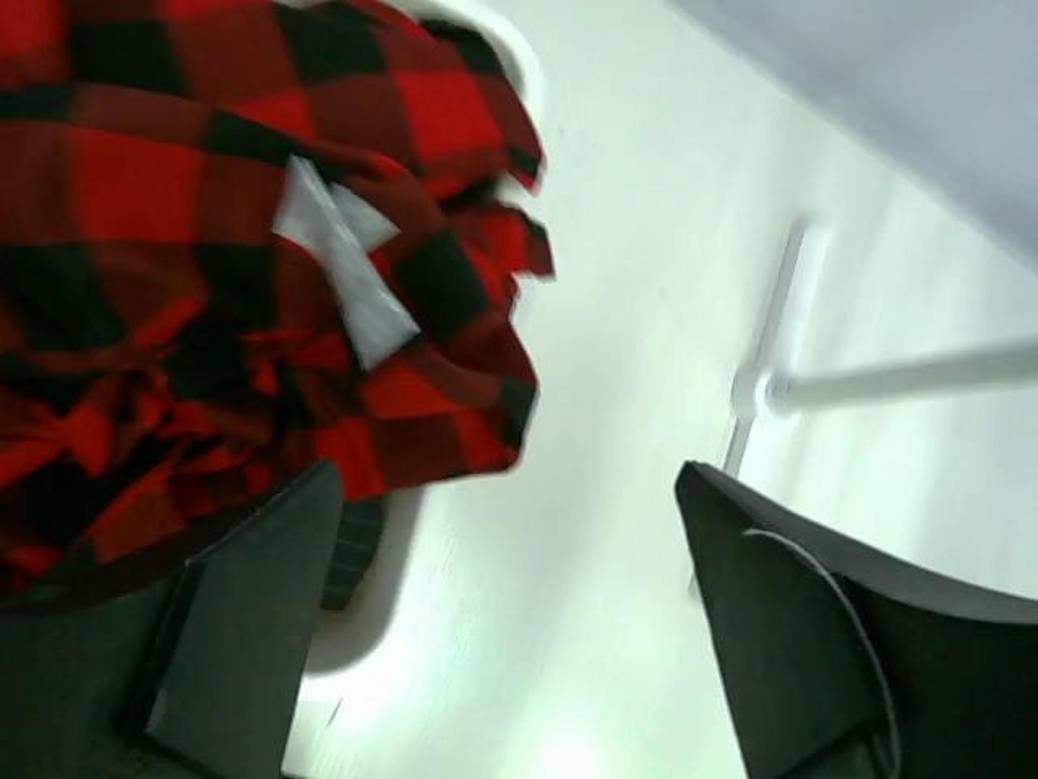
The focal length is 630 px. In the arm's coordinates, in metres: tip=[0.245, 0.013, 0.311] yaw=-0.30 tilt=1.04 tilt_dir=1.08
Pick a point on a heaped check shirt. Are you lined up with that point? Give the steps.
Heaped check shirt: pixel (195, 244)
Going straight down, the gripper lands at: (421, 481)
Gap right in the picture ≈ -0.089 m
Gap up in the picture ≈ 0.079 m
Picture right, in the arm's axes = (cos(yaw), sin(yaw)) = (cos(-0.30), sin(-0.30)) = (0.955, -0.296)
Picture up, in the arm's axes = (-sin(yaw), cos(yaw)) = (0.296, 0.955)
Move = gap right * picture right + gap up * picture up = -0.089 * (0.955, -0.296) + 0.079 * (0.296, 0.955) = (-0.062, 0.102) m
Goal = tip + move = (0.245, 0.013) + (-0.062, 0.102) = (0.183, 0.115) m
Distance to move = sqrt((-0.062)^2 + 0.102^2) = 0.119 m
Lined up (within 0.02 m)? 0.119 >= 0.02, so no
